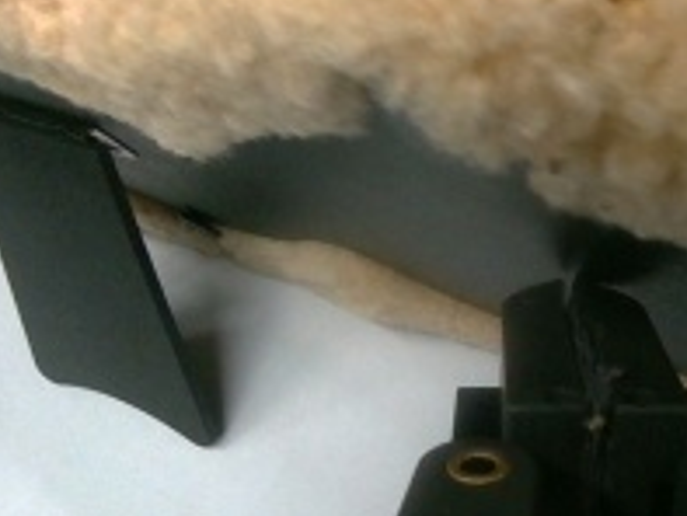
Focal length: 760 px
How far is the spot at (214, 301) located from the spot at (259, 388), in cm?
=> The segment joining the spot at (214, 301) and the spot at (259, 388) has a length of 2.8 cm.
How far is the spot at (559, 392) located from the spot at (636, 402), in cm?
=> The segment joining the spot at (559, 392) and the spot at (636, 402) has a length of 0.8 cm.
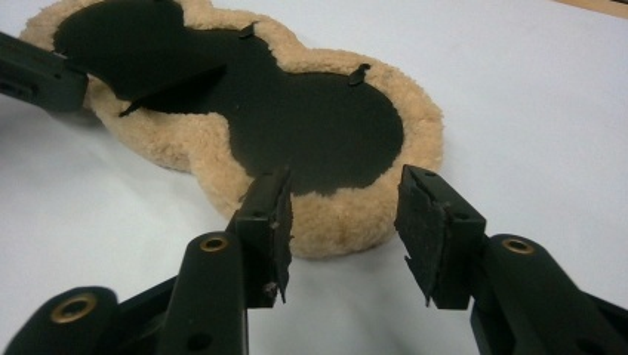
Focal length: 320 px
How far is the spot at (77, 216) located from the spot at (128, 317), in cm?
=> The segment joining the spot at (77, 216) and the spot at (128, 317) has a length of 13.6 cm.
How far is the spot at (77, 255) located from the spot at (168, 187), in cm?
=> The segment joining the spot at (77, 255) and the spot at (168, 187) has a length of 5.2 cm.
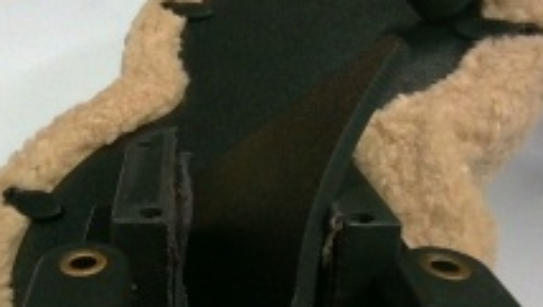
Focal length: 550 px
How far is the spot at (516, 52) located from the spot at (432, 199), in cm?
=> The segment joining the spot at (516, 52) and the spot at (432, 199) has a length of 6.9 cm.
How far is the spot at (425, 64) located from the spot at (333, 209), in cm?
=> The segment joining the spot at (425, 64) and the spot at (333, 209) has a length of 8.9 cm.
